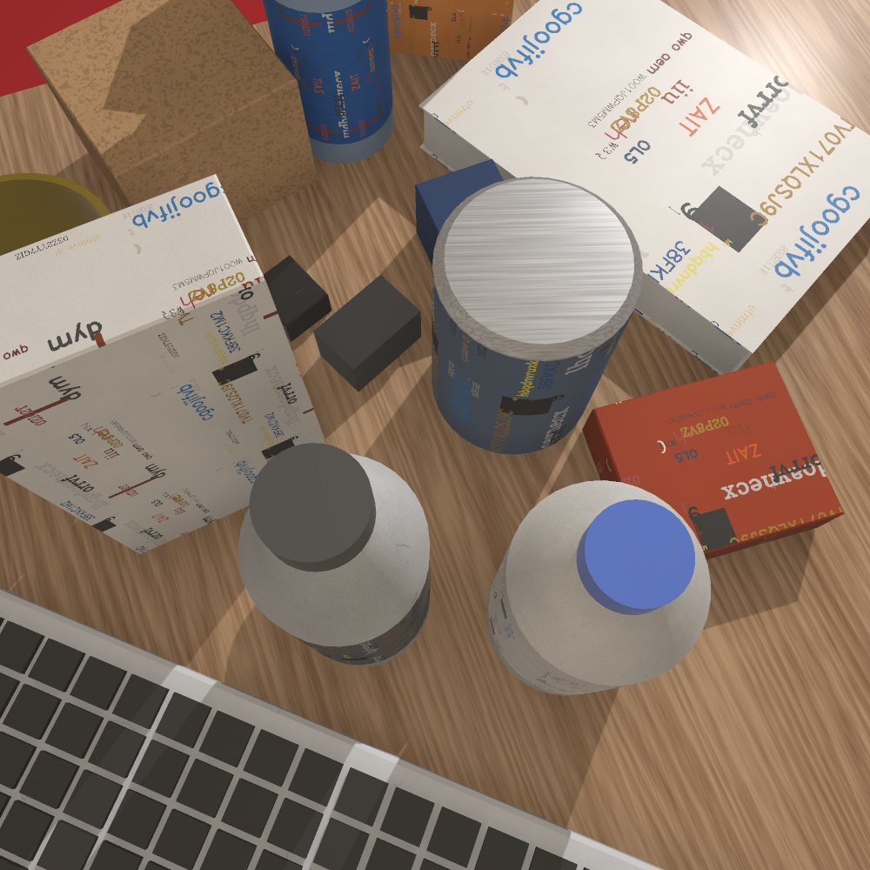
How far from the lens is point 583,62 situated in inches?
16.09

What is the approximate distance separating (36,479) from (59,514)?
119 mm

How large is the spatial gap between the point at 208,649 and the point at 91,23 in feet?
0.93

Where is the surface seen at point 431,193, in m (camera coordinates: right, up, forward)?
(-0.001, 0.112, 0.372)

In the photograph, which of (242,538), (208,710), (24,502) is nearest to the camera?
(242,538)

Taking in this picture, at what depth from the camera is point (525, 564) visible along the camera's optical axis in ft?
0.83

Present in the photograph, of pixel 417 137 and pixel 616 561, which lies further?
pixel 417 137

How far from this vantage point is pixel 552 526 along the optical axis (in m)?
0.25

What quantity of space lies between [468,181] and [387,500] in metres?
0.20

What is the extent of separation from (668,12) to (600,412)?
228 mm

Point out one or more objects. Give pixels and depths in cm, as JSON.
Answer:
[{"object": "box", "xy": [146, 369], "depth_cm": 22.5}, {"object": "bottle", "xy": [337, 553], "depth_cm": 19.2}]

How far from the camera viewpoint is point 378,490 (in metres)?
0.23

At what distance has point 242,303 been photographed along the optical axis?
0.22m

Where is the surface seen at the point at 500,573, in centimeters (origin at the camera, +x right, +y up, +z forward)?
(2.3, -4.8, 28.1)

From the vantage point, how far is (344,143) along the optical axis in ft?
1.35

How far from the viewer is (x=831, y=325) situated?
0.39m

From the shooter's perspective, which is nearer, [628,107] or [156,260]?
[156,260]

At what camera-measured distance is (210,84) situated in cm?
35.3
